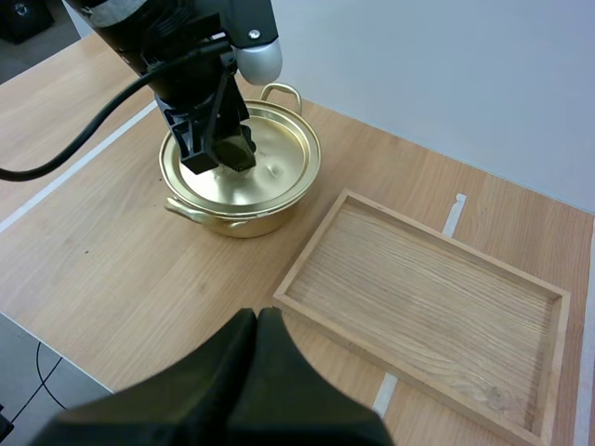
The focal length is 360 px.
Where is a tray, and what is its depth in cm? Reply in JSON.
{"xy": [313, 243], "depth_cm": 38.3}
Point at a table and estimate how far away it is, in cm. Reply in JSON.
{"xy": [112, 280], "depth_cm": 37.4}
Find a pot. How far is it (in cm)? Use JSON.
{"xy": [244, 222], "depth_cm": 35.5}
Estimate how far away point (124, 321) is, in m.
0.35
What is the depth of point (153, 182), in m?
0.45
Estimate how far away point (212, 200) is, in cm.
35.0
